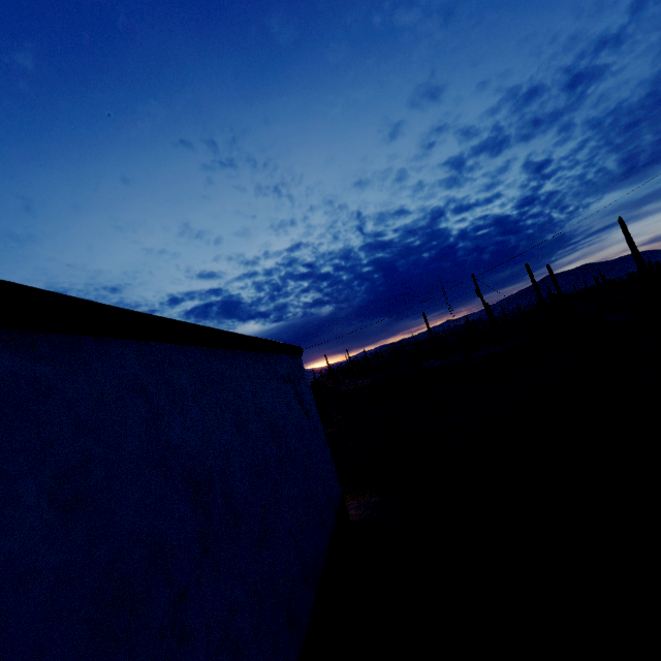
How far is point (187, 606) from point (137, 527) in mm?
834

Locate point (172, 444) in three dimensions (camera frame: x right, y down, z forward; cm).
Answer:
(-148, 107, 310)

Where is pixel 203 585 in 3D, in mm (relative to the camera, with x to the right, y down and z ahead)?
(-1110, 2233, 2898)

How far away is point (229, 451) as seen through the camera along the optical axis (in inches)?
160

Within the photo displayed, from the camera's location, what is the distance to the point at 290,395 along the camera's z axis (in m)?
7.41

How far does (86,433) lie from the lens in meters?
2.28

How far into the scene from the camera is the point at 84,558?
78.8 inches

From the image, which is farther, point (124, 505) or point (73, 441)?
point (124, 505)

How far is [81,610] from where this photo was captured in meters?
1.89

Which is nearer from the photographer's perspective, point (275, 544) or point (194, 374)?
point (194, 374)

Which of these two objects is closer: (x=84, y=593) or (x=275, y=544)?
(x=84, y=593)

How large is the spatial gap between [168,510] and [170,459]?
42 centimetres

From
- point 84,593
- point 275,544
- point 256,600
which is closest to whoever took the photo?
point 84,593

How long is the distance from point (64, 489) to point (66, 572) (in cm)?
45

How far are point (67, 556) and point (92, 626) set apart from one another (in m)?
0.44

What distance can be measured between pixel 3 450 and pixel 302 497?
4994mm

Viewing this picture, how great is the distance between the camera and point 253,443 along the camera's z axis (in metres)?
4.77

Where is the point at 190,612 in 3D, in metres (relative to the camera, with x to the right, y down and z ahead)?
(-1.12, 2.27, 2.65)

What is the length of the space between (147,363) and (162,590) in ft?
5.98

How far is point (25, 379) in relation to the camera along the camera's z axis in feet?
6.58

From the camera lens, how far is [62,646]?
69.0 inches

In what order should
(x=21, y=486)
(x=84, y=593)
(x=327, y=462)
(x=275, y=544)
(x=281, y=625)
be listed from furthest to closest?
1. (x=327, y=462)
2. (x=275, y=544)
3. (x=281, y=625)
4. (x=84, y=593)
5. (x=21, y=486)

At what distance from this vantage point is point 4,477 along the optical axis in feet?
5.73
